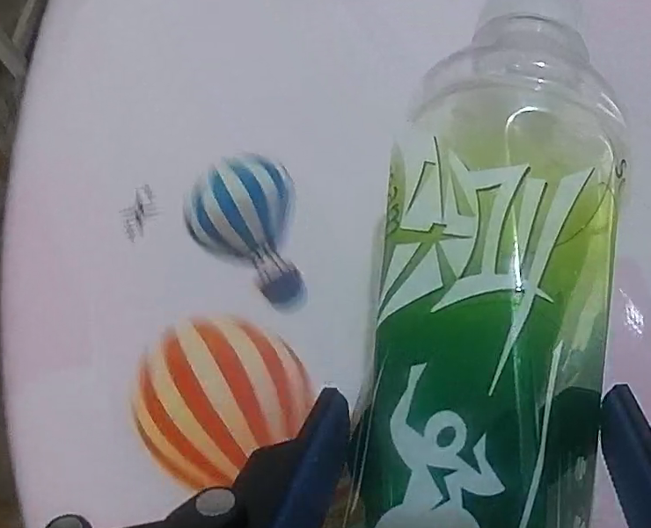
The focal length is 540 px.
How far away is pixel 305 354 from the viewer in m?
0.173

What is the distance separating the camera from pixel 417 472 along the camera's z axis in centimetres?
9.2

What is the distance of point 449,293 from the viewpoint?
0.353ft

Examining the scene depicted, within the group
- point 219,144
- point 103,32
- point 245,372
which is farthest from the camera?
point 103,32

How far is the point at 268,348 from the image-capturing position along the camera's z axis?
17.5 centimetres

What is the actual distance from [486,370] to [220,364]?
0.331 feet

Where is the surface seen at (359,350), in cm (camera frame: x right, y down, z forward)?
(1.0, 2.7, 17.1)

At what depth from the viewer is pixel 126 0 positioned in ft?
0.842

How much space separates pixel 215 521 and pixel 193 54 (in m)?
0.208

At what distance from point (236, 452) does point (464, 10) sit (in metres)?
0.201

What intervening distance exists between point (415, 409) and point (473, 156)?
0.060 metres

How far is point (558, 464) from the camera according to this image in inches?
3.63

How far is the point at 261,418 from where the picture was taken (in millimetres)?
166

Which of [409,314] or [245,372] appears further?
[245,372]

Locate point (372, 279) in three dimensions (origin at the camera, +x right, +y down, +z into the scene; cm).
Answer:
(1.6, 0.5, 17.9)

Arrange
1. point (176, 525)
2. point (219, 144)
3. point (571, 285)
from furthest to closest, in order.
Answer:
point (219, 144) → point (571, 285) → point (176, 525)

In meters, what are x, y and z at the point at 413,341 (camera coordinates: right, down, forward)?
(0.017, 0.015, 0.106)

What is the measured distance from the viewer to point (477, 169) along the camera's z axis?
11.9 centimetres

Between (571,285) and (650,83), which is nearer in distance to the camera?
(571,285)

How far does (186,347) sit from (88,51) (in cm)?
16.9

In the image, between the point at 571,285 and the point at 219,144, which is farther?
the point at 219,144

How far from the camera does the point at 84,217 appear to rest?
206mm

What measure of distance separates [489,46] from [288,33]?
0.376 ft
